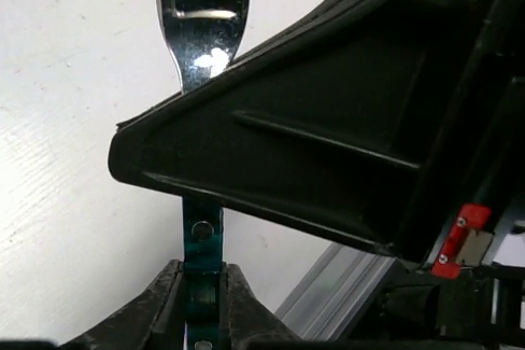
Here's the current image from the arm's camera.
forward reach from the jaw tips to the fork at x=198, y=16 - 2.7 cm.
